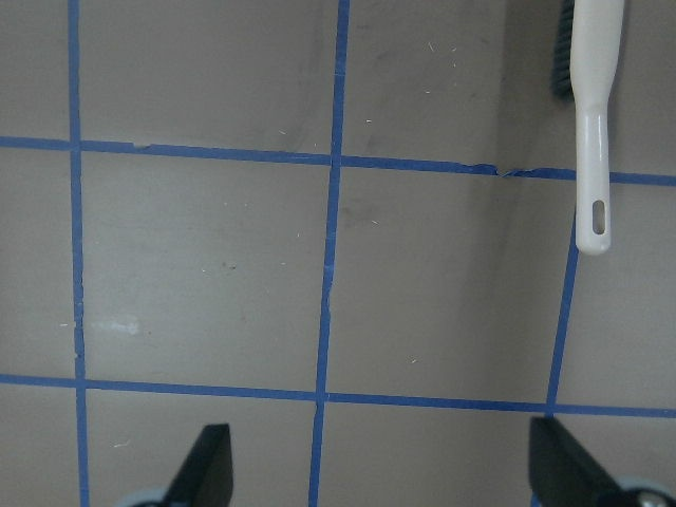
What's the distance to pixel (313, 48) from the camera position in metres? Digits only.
0.443
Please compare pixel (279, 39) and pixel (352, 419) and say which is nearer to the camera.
pixel (279, 39)
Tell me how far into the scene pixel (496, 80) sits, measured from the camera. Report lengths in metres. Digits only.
0.450
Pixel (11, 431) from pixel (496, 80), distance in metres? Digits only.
0.599
